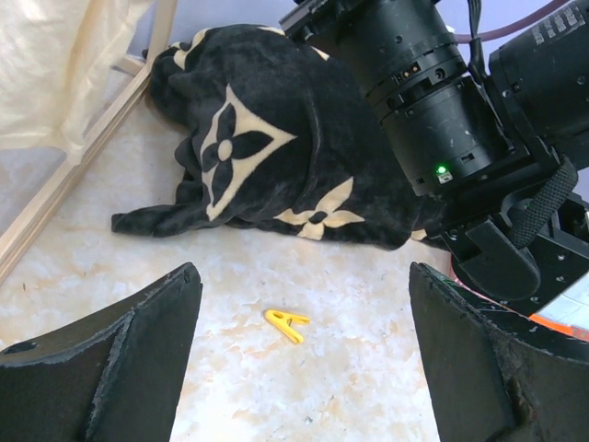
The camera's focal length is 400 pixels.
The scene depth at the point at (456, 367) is 10.1 centimetres.
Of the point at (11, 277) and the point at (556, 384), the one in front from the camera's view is the point at (556, 384).
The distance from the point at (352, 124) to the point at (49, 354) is 45.7 centimetres.
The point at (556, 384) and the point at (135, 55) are 71.6 centimetres apart.
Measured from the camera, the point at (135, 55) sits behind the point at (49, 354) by 57.6 centimetres.
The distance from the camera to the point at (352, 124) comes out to 48.7 centimetres.
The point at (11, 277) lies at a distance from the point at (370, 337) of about 43.2 centimetres.
